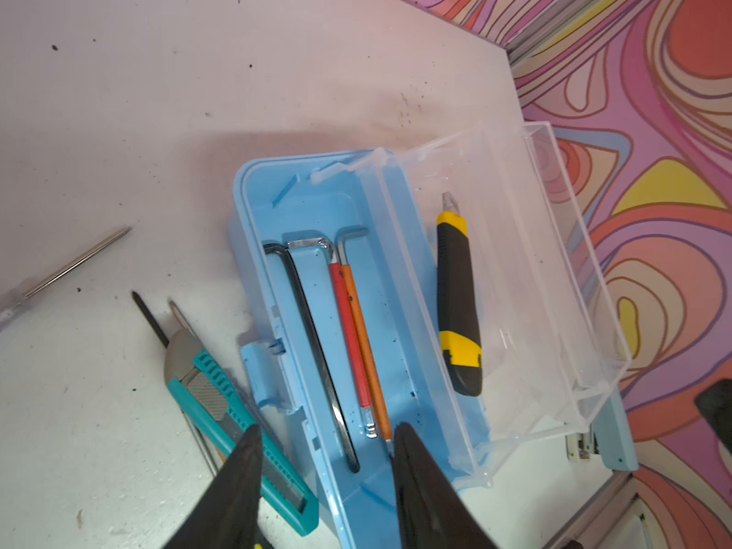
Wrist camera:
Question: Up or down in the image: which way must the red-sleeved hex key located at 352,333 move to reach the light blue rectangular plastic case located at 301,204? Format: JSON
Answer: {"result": "up"}

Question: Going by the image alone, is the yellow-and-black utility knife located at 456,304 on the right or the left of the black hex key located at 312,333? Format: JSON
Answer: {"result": "right"}

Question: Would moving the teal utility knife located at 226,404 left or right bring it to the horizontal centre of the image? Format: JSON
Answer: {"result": "right"}

